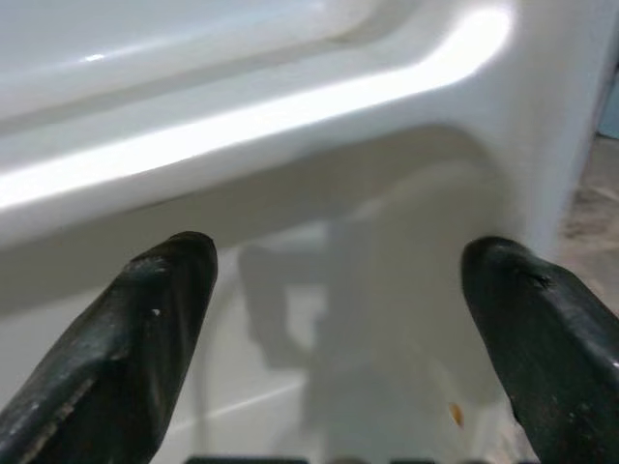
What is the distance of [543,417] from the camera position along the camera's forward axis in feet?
0.225

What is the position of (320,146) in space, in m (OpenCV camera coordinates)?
(0.002, -0.018, 0.086)

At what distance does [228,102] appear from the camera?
0.081 meters

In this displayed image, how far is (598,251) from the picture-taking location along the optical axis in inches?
36.30

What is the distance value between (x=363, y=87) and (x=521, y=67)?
0.035 meters

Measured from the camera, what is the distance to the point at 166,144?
3.10 inches

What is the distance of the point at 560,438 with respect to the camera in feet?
0.210

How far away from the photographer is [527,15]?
0.083 m

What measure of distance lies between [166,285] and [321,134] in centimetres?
4.4

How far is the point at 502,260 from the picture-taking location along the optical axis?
0.083 meters

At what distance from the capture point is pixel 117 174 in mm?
78

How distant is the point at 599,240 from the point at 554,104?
3.486ft

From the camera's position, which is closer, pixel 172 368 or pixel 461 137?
pixel 172 368

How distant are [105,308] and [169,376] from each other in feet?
0.058

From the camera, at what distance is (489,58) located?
0.085 metres

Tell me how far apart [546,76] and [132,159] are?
0.297ft

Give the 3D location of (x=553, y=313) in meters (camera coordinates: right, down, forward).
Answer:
(0.040, 0.014, 0.065)

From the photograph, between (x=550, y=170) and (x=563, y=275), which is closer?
(x=563, y=275)

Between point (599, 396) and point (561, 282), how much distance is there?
22 millimetres

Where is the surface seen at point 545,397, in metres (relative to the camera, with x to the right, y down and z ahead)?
(0.041, 0.029, 0.068)
